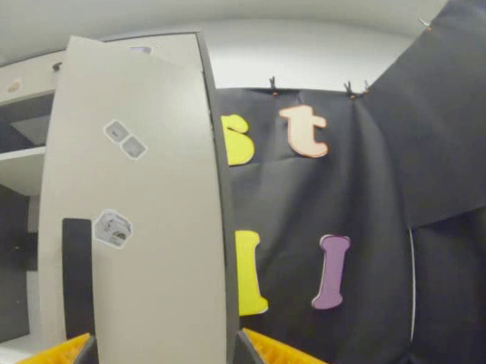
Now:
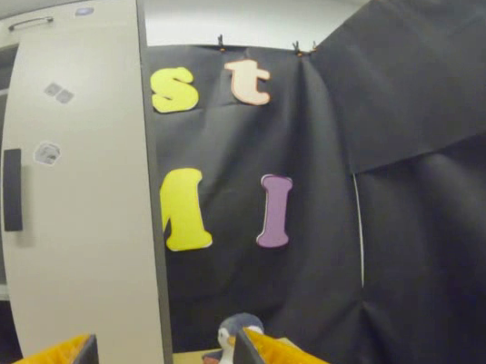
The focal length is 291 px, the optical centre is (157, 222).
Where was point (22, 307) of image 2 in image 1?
out of view
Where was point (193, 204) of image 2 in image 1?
[250, 269]
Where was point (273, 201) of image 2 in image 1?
[331, 262]
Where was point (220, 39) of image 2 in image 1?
[272, 81]
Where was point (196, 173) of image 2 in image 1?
[254, 236]
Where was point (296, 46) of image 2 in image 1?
[348, 87]
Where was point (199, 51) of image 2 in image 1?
[252, 95]
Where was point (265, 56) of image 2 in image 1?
[319, 100]
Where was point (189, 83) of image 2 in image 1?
[244, 132]
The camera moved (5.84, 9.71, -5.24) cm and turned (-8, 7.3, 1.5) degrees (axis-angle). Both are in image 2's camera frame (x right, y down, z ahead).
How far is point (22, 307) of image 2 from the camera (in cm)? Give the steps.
Same point in image 1: out of view, so can't triangulate
Estimated depth ≈ 45.3 cm
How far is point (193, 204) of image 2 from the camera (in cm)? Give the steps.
Same point in image 1: (250, 269)
Lens distortion: too large to triangulate
Estimated depth ≈ 95.7 cm
